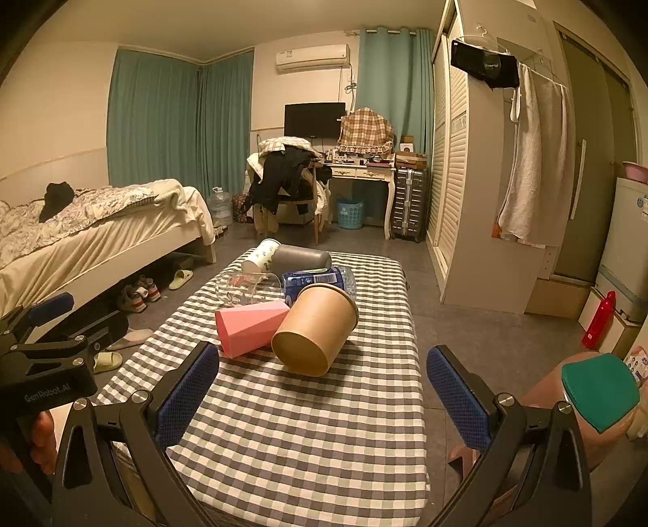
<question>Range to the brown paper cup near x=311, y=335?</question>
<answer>25.5 centimeters.</answer>
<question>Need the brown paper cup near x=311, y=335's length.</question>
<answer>11.9 centimeters.</answer>
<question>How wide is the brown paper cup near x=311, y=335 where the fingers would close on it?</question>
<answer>7.2 centimeters.</answer>
